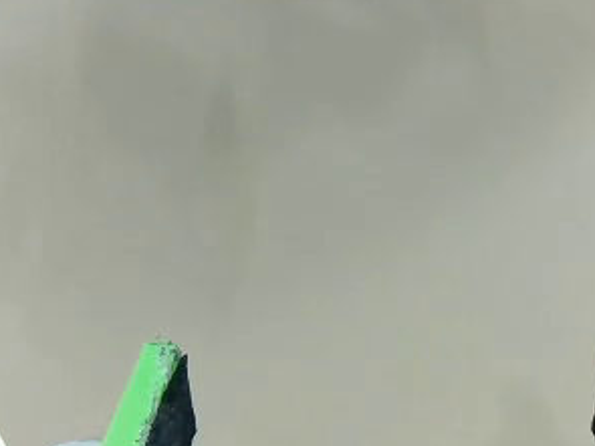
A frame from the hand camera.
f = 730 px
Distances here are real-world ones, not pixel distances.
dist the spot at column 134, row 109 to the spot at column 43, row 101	0.06 m
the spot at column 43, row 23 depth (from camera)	0.47 m
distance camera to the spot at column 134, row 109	0.45 m
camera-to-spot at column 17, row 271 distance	0.43 m
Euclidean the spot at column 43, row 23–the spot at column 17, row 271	0.17 m
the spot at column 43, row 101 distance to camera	0.45 m
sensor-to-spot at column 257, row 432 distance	0.41 m
